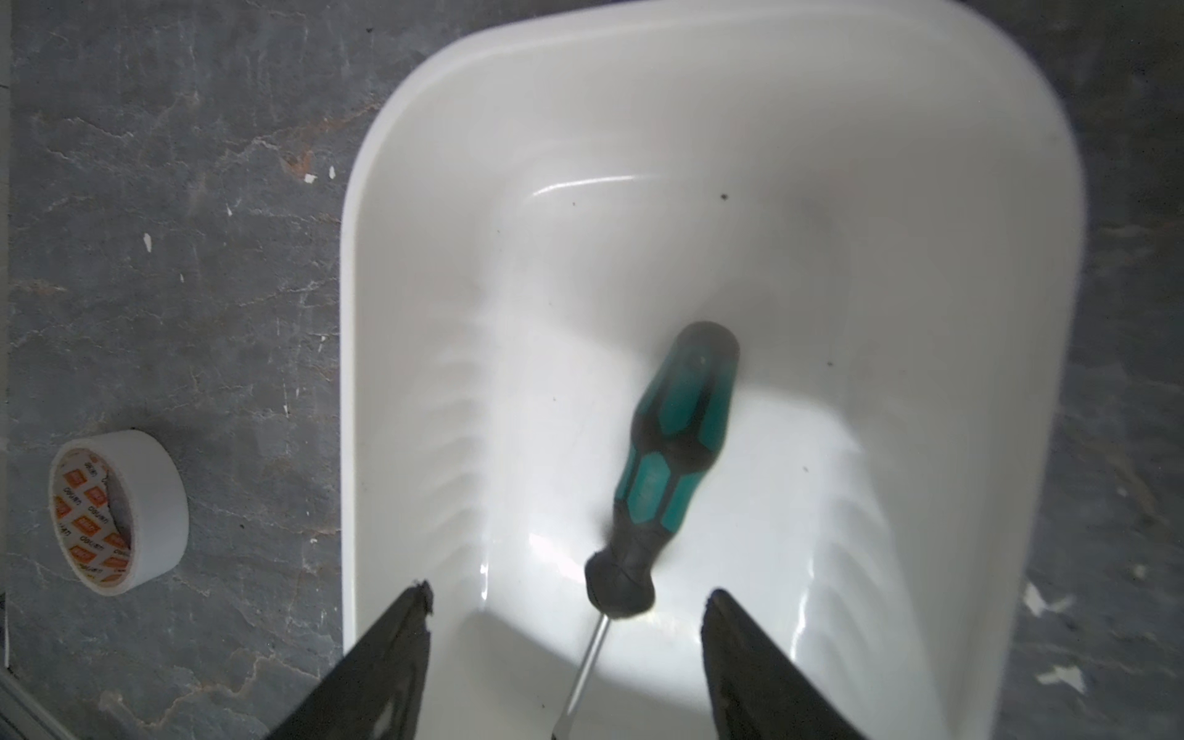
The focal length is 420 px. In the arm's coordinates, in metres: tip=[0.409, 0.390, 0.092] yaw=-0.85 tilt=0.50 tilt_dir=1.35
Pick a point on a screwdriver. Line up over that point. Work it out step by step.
Screwdriver: pixel (667, 460)
Where the gripper would land: (624, 521)
Error right in the picture ≈ 0.015 m
Error up in the picture ≈ 0.022 m
Picture right, in the arm's axes = (cos(yaw), sin(yaw)) = (cos(-0.85), sin(-0.85)) = (0.660, -0.751)
Picture up, in the arm's axes = (-sin(yaw), cos(yaw)) = (0.751, 0.660)
Move = error right · picture right + error up · picture up = 0.015 · (0.660, -0.751) + 0.022 · (0.751, 0.660) = (0.026, 0.003) m
New position = tip + move = (0.409, 0.390) + (0.026, 0.003) = (0.435, 0.393) m
Length of the move = √(0.026² + 0.003²) = 0.026 m
Already lined up (within 0.02 m)? 0.026 ≥ 0.02, so no
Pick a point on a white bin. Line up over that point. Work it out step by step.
White bin: pixel (417, 288)
Where the gripper would land: (624, 521)
Error right in the picture ≈ -0.063 m
Error up in the picture ≈ 0.072 m
Picture right, in the arm's axes = (cos(yaw), sin(yaw)) = (cos(-0.85), sin(-0.85)) = (0.660, -0.751)
Picture up, in the arm's axes = (-sin(yaw), cos(yaw)) = (0.751, 0.660)
Move = error right · picture right + error up · picture up = -0.063 · (0.660, -0.751) + 0.072 · (0.751, 0.660) = (0.012, 0.095) m
New position = tip + move = (0.409, 0.390) + (0.012, 0.095) = (0.421, 0.485) m
Length of the move = √(0.012² + 0.095²) = 0.096 m
Already lined up (within 0.02 m)? 0.096 ≥ 0.02, so no
